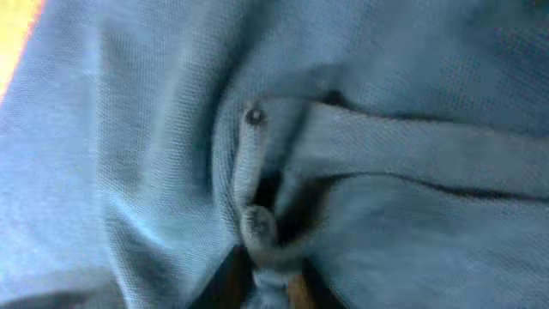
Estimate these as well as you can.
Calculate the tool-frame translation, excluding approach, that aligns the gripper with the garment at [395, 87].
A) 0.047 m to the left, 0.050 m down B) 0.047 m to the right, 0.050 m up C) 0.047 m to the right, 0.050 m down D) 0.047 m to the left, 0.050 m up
B

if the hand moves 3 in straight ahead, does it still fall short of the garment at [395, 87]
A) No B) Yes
A

